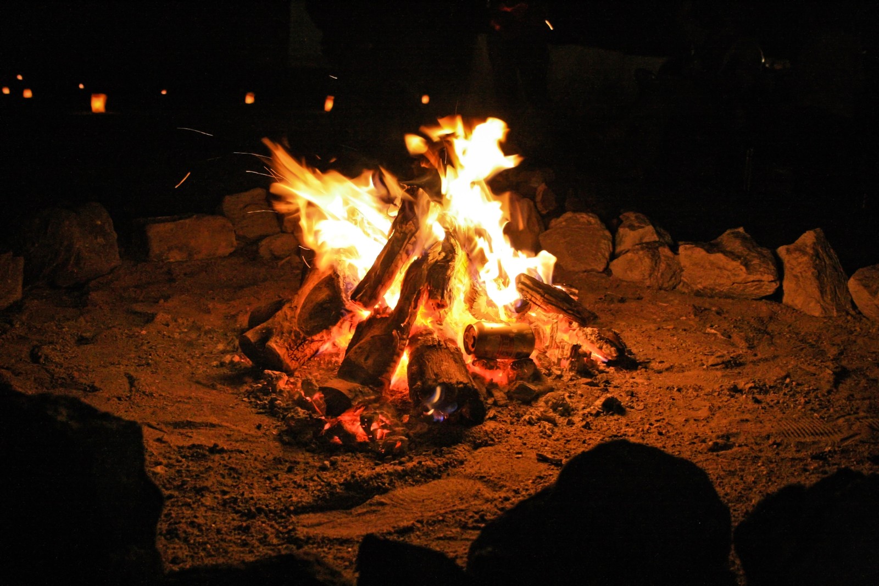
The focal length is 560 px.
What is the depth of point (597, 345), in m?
3.824
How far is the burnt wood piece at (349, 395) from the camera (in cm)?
315.4
